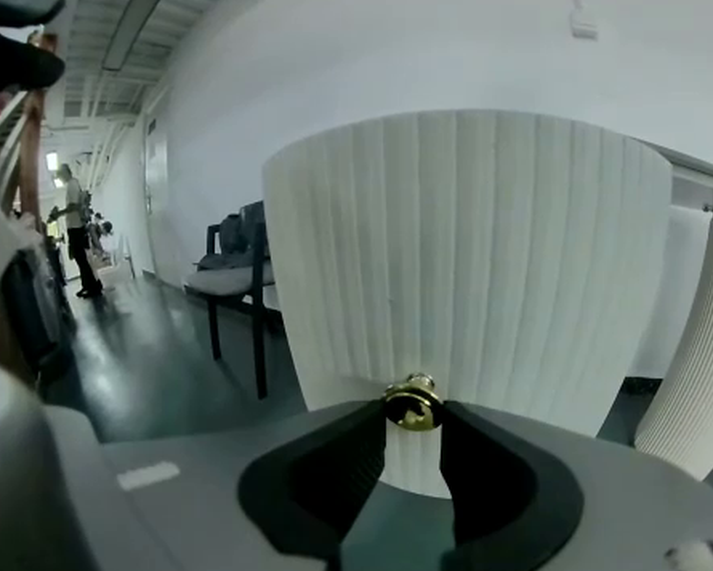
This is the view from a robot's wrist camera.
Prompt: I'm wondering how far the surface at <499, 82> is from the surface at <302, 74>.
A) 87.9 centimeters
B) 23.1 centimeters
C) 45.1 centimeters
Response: A)

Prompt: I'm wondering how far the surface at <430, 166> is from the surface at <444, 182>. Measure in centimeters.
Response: 0.9 centimeters.

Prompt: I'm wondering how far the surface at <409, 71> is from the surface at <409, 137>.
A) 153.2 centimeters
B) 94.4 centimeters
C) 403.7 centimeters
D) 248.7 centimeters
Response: B)

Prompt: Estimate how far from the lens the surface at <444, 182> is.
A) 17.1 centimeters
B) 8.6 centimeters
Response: B)

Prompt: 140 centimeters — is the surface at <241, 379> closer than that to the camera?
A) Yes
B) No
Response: A)

